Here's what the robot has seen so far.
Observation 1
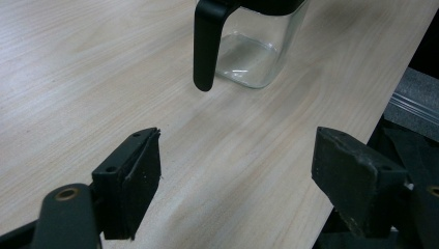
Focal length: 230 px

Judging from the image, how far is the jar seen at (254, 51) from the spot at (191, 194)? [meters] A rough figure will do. 0.15
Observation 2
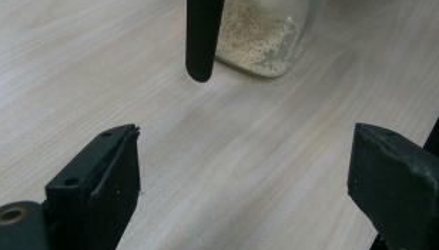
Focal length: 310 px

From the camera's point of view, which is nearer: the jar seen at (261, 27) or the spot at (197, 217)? spot at (197, 217)
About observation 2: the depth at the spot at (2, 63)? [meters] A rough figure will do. 0.19
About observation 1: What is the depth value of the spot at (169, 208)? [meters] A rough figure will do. 0.13
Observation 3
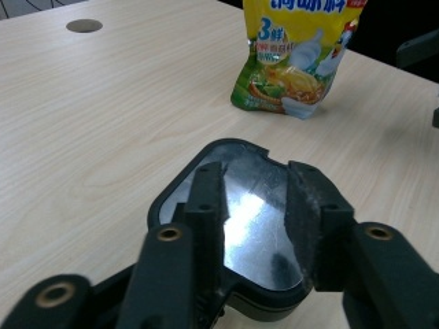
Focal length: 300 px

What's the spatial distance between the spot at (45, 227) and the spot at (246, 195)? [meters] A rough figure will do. 0.16
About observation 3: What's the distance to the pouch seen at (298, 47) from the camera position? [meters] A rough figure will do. 0.27
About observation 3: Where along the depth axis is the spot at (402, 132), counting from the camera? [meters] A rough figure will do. 0.33
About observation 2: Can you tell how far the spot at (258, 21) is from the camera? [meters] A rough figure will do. 0.17
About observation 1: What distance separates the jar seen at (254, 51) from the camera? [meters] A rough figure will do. 0.22
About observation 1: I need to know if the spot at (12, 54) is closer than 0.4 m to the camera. yep
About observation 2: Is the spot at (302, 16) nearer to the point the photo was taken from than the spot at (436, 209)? nope
